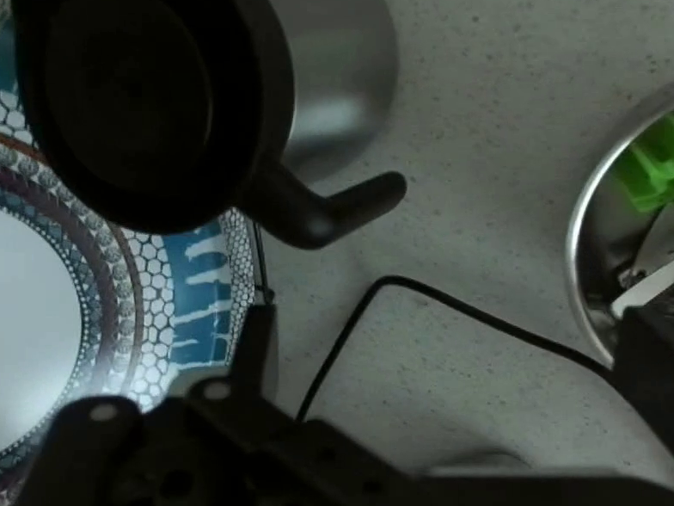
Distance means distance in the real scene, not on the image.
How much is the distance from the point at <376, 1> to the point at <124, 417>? 0.341 m
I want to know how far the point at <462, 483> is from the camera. 0.096 m
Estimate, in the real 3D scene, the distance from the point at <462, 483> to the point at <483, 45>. 0.335 m
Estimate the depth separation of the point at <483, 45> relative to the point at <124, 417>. 0.278 m
